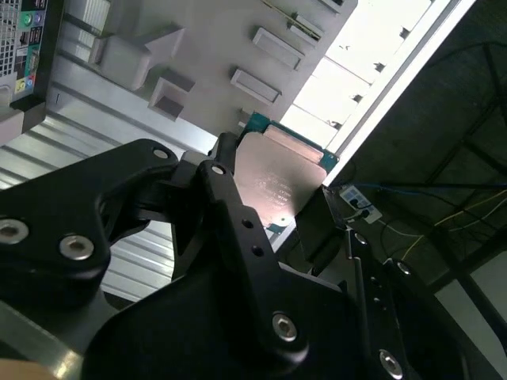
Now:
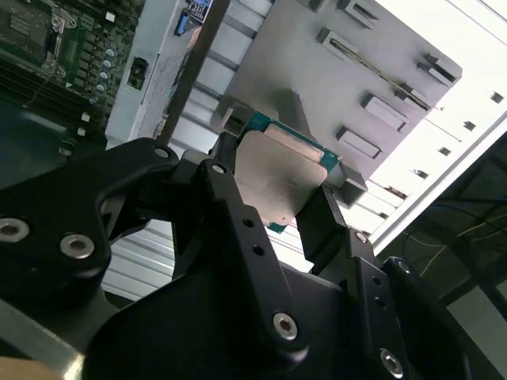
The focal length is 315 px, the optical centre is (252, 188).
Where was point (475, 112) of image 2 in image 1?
[384, 50]
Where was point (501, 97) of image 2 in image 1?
[408, 32]
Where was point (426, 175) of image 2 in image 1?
[340, 126]
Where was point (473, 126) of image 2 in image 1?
[383, 66]
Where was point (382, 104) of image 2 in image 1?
[271, 38]
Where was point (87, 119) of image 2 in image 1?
out of view
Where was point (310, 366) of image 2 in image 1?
on the gripper
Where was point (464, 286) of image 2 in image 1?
[444, 278]
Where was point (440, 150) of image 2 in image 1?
[353, 98]
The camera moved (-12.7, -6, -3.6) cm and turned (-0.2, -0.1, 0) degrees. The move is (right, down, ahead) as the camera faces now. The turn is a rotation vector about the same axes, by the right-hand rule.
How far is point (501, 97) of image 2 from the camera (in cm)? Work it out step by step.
Match in image 1: (408, 32)
Lens distortion: small
Corrected for the turn = (408, 32) rotated by (0.2, 0.1, 0) degrees = (409, 30)
Shift in x = 409 − 501 = -92 px
Pixels from centre = 409 − 252 = 157 px
Depth = (focal length × move right − pixels from centre × move ahead) / shift = (315 × (-12.7) − 157 × (-3.6)) / (-92) = (-4000.5 − (-565.2)) / (-92) = -3435.3 / (-92) = 37.3 cm
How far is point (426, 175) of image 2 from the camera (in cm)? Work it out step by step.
Match in image 1: (340, 126)
Lens distortion: small
Corrected for the turn = (340, 126) rotated by (0.2, 0.1, 0) degrees = (341, 125)
Shift in x = 341 − 426 = -85 px
Pixels from centre = 341 − 252 = 89 px
Depth = (focal length × move right − pixels from centre × move ahead) / shift = (315 × (-12.7) − 89 × (-3.6)) / (-85) = (-4000.5 − (-320.4)) / (-85) = -3680.1 / (-85) = 43.3 cm
